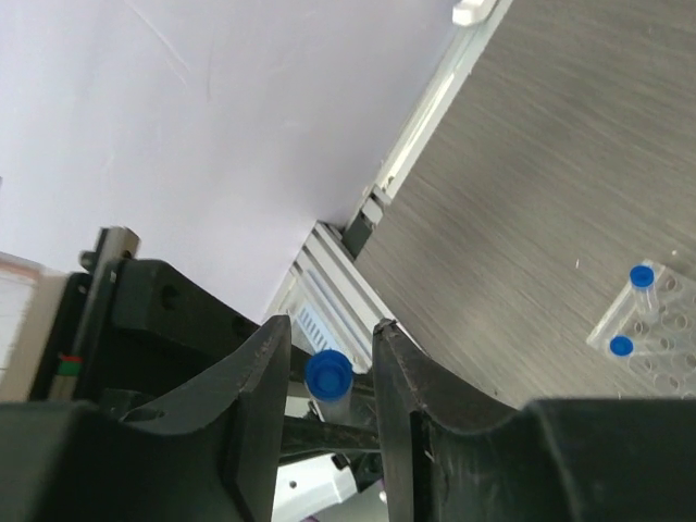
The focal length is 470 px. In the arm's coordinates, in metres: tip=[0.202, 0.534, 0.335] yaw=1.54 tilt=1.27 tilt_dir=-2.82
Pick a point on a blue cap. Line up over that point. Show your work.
Blue cap: at (328, 373)
Going straight down, the gripper lands at: (638, 354)
Offset right in the picture ≈ 0.018 m (measured parallel to the ground, though from here the point appears left of the landing spot)
Offset up in the picture ≈ -0.015 m
Picture right, in the arm's axes = (cos(yaw), sin(yaw)) = (cos(1.54), sin(1.54)) = (0.031, 1.000)
Picture up, in the arm's axes = (-sin(yaw), cos(yaw)) = (-1.000, 0.031)
Move = offset right × picture right + offset up × picture up = 0.018 × (0.031, 1.000) + (-0.015) × (-1.000, 0.031) = (0.016, 0.018) m
Target = tip + move = (0.202, 0.534) + (0.016, 0.018) = (0.218, 0.552) m
Length of the move = √(0.016² + 0.018²) = 0.024 m
Already lined up (within 0.02 m)? 0.024 ≥ 0.02, so no
